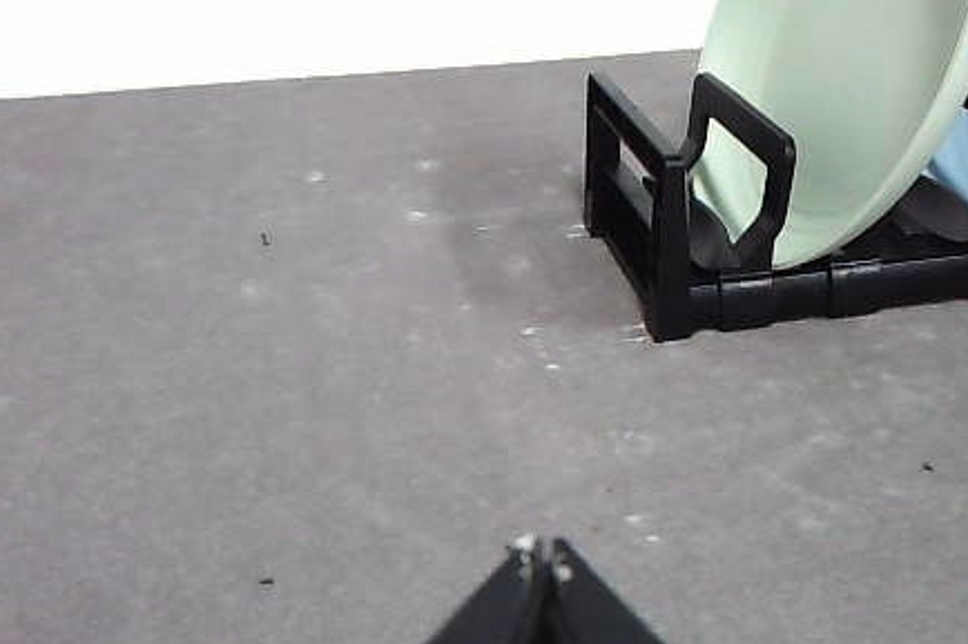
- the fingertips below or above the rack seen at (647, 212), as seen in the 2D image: Below.
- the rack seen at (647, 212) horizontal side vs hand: Right.
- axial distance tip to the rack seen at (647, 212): 0.32 m.
